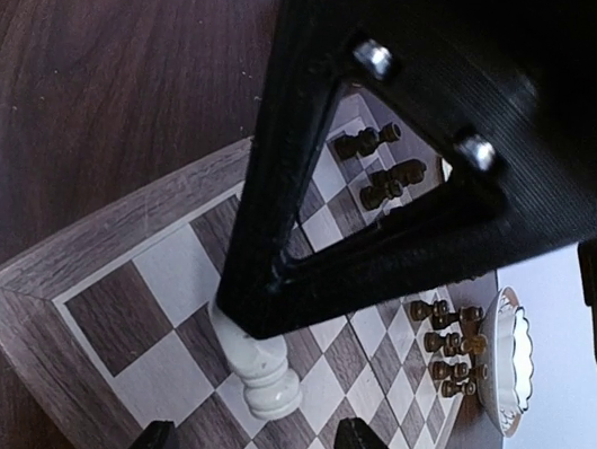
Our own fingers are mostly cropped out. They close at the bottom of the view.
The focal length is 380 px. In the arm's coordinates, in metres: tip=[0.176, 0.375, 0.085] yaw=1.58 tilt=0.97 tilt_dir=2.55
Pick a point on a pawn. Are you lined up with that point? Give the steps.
Pawn: pixel (450, 387)
Where the gripper would land if lowered straight down: (170, 418)
Gap right in the picture ≈ 0.243 m
Gap up in the picture ≈ -0.011 m, after correcting for the viewing angle (in raw pixels, the point is above the landing spot)
Picture right, in the arm's axes = (cos(yaw), sin(yaw)) = (cos(1.58), sin(1.58)) = (-0.009, 1.000)
Picture up, in the arm's axes = (-sin(yaw), cos(yaw)) = (-1.000, -0.009)
Move = gap right × picture right + gap up × picture up = 0.243 × (-0.009, 1.000) + (-0.011) × (-1.000, -0.009) = (0.009, 0.243) m
Target = tip + move = (0.176, 0.375) + (0.009, 0.243) = (0.185, 0.618) m
Distance to move = √(0.009² + 0.243²) = 0.243 m
Lined up (within 0.02 m)? 0.243 ≥ 0.02, so no
